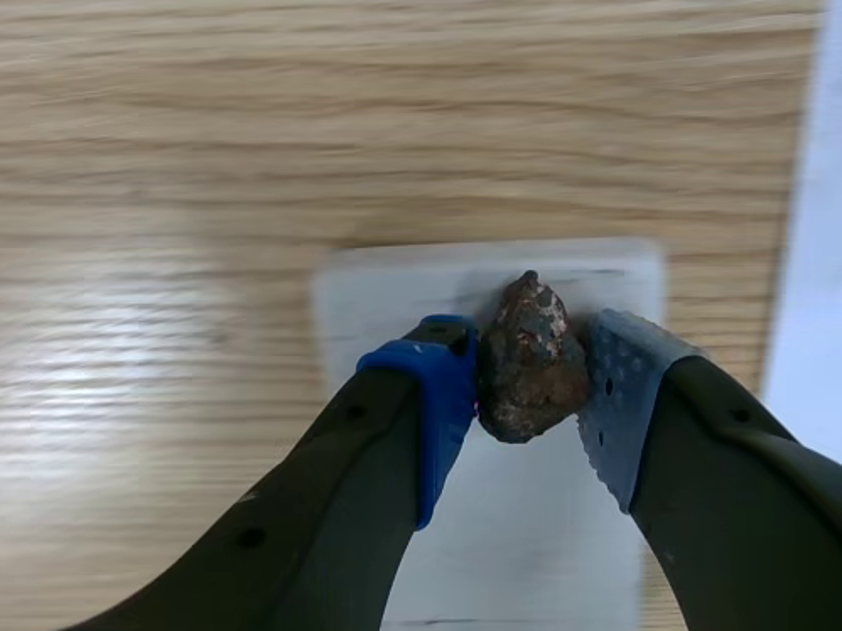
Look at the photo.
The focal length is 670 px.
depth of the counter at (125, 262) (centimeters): 12.4
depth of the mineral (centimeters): 11.9
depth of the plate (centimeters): 13.8
